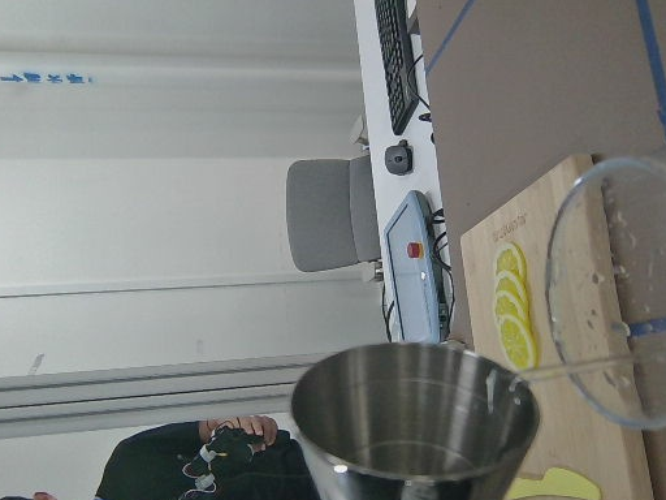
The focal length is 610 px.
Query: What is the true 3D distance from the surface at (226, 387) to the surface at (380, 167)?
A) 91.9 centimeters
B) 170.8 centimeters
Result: A)
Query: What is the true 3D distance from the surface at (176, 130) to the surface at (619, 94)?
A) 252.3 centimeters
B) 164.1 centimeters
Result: A)
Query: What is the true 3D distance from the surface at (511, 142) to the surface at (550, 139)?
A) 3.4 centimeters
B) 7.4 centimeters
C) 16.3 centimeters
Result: B)
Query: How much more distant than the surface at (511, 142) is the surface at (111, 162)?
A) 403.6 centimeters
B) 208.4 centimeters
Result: B)
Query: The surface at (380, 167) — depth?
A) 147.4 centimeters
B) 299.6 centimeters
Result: A)
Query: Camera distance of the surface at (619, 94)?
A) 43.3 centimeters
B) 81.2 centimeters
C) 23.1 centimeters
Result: A)
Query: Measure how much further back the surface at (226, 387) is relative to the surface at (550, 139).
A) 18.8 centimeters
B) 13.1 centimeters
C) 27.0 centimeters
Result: B)
